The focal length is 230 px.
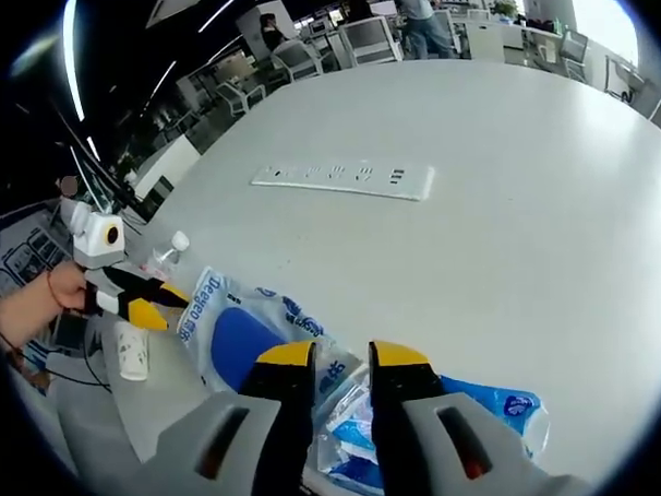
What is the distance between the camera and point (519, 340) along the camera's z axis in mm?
118

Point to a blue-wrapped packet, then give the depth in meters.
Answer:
(491,405), 0.096 meters

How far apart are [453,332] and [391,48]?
2474 millimetres

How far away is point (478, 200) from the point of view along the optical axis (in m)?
0.195

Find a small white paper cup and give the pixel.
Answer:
(132,350)

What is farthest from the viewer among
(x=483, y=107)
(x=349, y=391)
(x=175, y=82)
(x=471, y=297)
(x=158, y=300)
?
(x=175, y=82)

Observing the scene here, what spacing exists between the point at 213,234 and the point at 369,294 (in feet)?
0.912

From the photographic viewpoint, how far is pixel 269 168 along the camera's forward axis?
0.382 metres

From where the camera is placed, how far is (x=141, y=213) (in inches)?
53.73

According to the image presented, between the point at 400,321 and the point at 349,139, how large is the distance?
0.290 m

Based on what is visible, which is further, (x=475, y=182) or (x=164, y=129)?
(x=164, y=129)

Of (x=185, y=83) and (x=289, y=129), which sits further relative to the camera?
(x=185, y=83)

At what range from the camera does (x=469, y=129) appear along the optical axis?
0.833 feet

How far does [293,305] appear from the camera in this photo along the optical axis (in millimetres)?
204

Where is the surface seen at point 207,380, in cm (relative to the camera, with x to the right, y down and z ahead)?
(-12.8, 13.9, 18.6)

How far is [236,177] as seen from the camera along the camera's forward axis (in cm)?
42.7

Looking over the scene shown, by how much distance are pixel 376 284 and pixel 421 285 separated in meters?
0.039

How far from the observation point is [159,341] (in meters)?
0.264

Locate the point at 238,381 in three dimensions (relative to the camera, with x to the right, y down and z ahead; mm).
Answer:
(-86, 124, 175)
